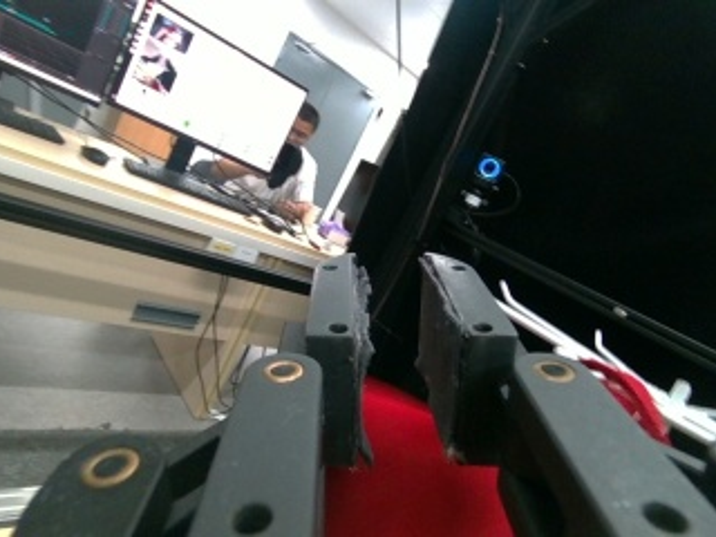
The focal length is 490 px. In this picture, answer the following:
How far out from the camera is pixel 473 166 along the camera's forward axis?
59.01 inches

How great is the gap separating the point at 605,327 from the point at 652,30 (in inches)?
29.09

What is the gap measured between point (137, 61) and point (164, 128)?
0.716 ft

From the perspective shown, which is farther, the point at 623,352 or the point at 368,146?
the point at 368,146

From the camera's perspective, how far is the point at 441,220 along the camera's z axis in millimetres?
1500

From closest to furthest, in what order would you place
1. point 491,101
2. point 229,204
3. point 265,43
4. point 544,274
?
1. point 544,274
2. point 491,101
3. point 229,204
4. point 265,43

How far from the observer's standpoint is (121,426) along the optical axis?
4.775 ft

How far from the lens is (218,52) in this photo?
5.306ft

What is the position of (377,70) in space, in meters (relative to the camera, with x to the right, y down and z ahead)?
(0.191, -2.057, 5.048)

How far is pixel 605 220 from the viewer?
1.23 metres

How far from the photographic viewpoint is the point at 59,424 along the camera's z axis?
133.9 cm

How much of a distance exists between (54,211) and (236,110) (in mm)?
947

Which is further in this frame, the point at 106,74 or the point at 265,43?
the point at 265,43

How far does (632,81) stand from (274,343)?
4.395ft

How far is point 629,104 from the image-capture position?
1227 millimetres

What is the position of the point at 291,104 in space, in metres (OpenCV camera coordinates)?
(-0.251, -0.620, 1.823)

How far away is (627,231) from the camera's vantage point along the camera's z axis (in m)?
1.19
